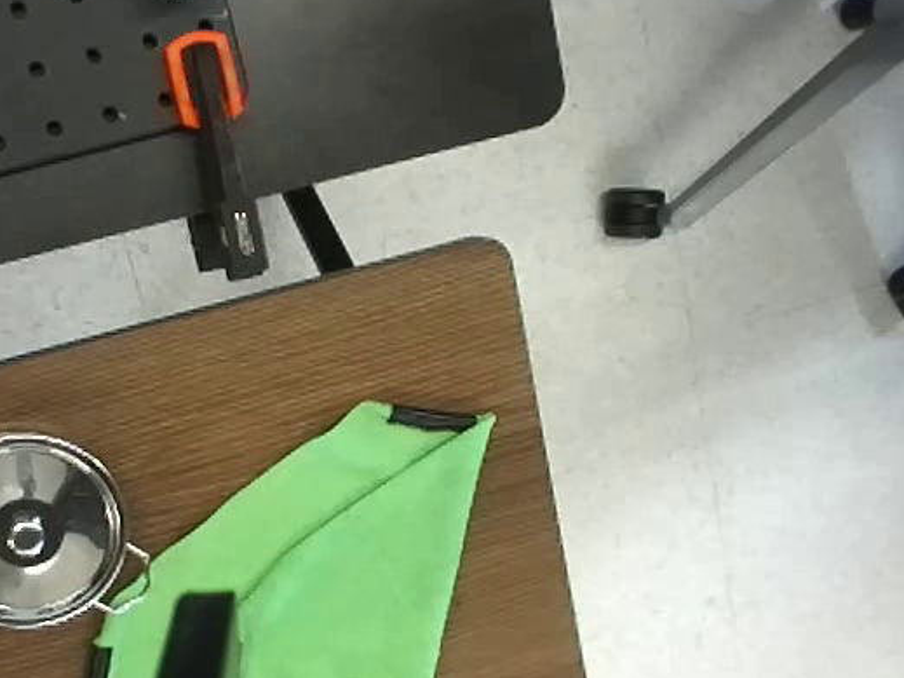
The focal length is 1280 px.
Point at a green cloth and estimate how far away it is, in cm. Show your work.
Pixel: (331, 541)
Edges: (152, 566), (441, 634)
Apparent size = √((441 − 152)² + (634 − 566)²) = 297 px
Real size ≈ 16.2 cm
Distance = focal length × real size / apparent size = 1280 × 16.2 / 297 = 69.8 cm
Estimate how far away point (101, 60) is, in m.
0.569
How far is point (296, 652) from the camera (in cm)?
69.7
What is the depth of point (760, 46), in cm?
137.4
